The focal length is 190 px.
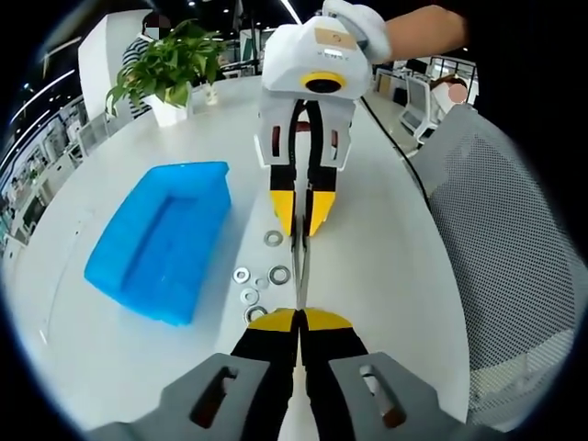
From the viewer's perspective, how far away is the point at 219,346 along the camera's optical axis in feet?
0.394

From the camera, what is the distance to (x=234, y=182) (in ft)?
0.831

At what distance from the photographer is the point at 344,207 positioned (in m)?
0.224

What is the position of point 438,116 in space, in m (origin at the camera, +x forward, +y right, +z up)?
(1.225, 1.281, 0.956)

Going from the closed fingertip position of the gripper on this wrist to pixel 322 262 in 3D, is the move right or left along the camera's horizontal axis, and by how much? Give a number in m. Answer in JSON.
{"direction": "right", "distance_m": 0.020}

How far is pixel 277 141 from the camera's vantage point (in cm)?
15.1

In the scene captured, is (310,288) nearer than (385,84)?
Yes

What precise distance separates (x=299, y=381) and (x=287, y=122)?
0.203m

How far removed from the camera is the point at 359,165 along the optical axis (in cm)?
28.7

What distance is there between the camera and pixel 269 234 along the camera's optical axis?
19.6 cm

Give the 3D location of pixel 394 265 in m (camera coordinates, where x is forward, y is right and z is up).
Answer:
(0.172, 0.096, -0.043)

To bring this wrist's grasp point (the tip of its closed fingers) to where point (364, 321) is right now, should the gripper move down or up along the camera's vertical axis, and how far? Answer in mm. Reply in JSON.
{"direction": "down", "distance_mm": 23}

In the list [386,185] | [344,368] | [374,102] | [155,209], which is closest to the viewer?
[344,368]

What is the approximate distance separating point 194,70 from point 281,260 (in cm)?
59.7

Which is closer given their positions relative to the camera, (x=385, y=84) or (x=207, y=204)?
(x=207, y=204)

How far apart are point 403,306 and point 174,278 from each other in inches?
7.37

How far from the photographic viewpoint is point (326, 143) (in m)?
0.156

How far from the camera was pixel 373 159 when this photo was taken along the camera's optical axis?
305 mm

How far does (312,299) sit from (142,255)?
0.191 m

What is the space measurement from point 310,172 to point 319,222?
4.7cm

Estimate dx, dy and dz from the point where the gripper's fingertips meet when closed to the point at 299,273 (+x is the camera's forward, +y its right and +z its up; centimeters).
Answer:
(5.2, -0.2, 1.2)

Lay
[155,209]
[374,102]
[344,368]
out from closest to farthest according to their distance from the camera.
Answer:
[344,368]
[155,209]
[374,102]

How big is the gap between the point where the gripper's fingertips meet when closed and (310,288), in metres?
0.044

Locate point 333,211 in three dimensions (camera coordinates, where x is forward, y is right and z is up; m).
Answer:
(0.219, 0.041, 0.011)

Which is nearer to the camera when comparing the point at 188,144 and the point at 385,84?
the point at 188,144

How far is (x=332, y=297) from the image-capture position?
15.3 cm

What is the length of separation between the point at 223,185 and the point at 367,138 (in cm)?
31.3
